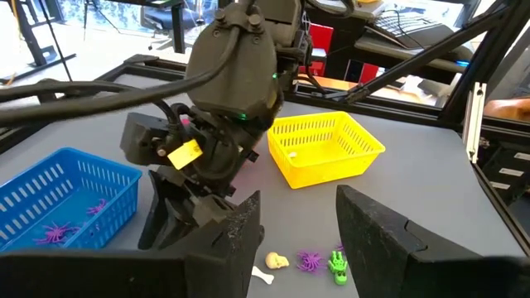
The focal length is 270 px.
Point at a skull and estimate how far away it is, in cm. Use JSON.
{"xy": [277, 261], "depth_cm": 28.2}
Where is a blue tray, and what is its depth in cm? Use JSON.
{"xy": [76, 181], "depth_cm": 32.8}
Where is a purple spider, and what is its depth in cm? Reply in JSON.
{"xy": [310, 257], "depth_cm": 29.2}
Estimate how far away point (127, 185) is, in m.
0.287
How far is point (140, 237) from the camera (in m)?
0.276
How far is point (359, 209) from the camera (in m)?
0.082
